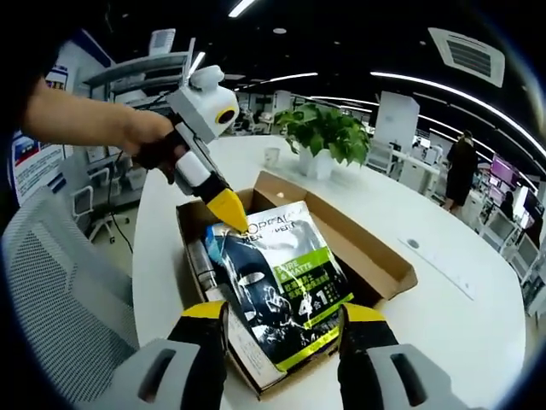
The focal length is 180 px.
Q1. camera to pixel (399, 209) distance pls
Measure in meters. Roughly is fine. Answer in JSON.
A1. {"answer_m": 0.56}

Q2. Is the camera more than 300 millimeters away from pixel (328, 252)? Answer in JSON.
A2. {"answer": false}

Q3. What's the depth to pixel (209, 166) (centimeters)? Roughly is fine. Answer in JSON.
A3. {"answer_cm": 16}

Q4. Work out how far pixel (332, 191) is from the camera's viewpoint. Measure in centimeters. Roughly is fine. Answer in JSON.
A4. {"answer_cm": 60}

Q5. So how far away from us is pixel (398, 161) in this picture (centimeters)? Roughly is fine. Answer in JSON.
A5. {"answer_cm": 265}

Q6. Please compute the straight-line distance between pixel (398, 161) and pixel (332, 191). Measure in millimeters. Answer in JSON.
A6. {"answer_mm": 2993}

